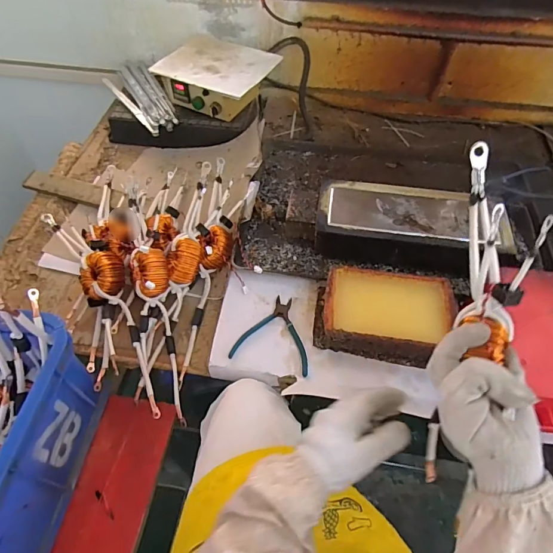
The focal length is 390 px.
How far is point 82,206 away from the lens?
2.880 feet

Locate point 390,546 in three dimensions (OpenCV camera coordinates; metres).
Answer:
(0.141, 0.333, 0.482)

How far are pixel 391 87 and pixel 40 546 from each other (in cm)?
117.7

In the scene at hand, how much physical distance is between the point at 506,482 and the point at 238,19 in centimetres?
108.6

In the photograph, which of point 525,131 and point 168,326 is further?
point 525,131

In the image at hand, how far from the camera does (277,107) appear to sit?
1.08 metres

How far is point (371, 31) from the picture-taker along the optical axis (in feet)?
3.09

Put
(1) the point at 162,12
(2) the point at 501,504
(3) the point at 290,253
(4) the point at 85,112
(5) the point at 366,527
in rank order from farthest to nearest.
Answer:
1. (4) the point at 85,112
2. (1) the point at 162,12
3. (3) the point at 290,253
4. (5) the point at 366,527
5. (2) the point at 501,504

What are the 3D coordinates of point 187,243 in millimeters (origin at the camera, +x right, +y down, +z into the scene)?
(-157, -58, 692)

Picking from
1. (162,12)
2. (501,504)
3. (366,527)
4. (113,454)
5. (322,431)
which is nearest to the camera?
(501,504)

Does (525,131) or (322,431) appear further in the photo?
(525,131)

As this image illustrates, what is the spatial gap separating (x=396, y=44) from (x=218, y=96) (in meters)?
0.45

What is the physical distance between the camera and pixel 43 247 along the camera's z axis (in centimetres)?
80.4

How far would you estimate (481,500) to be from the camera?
1.041 feet

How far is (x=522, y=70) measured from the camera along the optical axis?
0.95m

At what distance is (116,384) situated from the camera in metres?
0.68

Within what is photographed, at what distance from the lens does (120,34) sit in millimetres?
1063

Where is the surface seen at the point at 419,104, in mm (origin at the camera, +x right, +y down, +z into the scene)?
(383, -461, 1046)

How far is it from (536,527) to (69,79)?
1.62 m

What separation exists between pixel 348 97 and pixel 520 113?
1.466 ft

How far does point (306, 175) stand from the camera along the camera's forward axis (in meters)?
0.89

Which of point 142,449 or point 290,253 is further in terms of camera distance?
point 290,253

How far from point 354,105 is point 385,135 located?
0.475 feet
